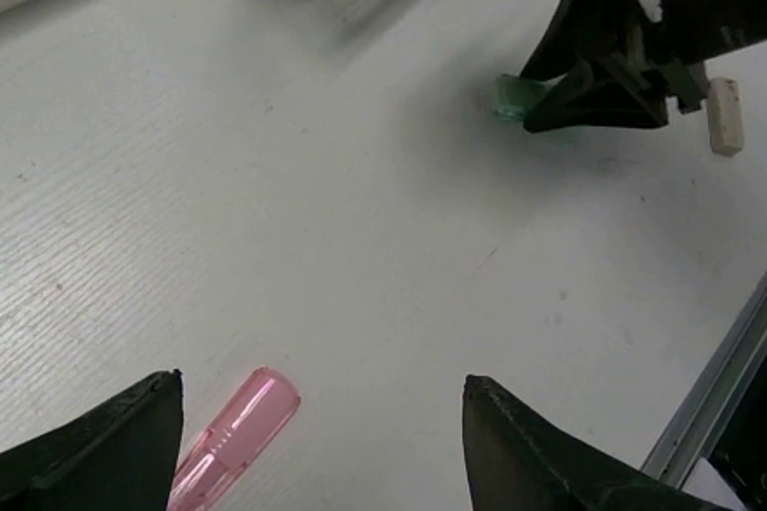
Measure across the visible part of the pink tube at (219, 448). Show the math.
Physical size ≈ 2.8 cm
Opposite edges: (201, 433), (245, 470)
Apparent size = √((245 − 201)² + (470 − 433)²) = 57 px
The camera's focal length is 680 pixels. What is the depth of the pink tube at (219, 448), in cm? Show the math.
Depth = focal length × physical size ÷ apparent size = 680 × 2.8 ÷ 57 = 33.4 cm
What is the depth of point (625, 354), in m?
0.419
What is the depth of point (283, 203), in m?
0.355
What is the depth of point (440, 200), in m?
0.391
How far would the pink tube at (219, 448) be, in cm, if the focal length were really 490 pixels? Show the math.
Depth = focal length × physical size ÷ apparent size = 490 × 2.8 ÷ 57 = 24.1 cm
